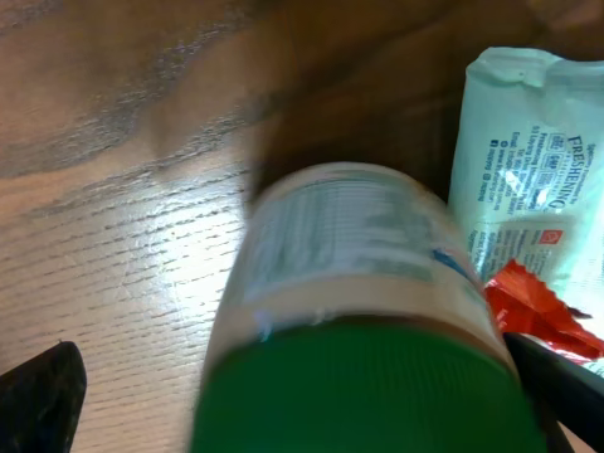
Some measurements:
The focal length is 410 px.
[request] If I nudge the white packet seen at (536, 139) horizontally to decrease its separation from the gripper, does it move right or left?
[reply] left
[request] Listing the green-lidded jar seen at (366, 302) and the white packet seen at (536, 139) by position from left to right, someone accidentally reversed the order. Which ended up last, the white packet seen at (536, 139) or the green-lidded jar seen at (366, 302)?
[reply] the green-lidded jar
[request] Reading the image from its top edge downward, does the white packet seen at (536, 139) come before the green-lidded jar seen at (366, 302)?
[reply] yes
